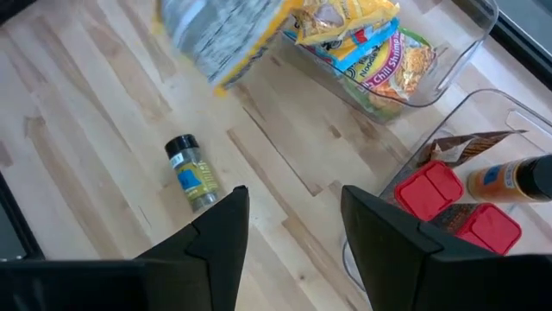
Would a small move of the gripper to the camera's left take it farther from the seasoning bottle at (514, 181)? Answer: Yes.
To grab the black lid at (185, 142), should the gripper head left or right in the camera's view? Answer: Left.
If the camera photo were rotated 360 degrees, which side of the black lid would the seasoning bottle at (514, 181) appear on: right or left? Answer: Right.
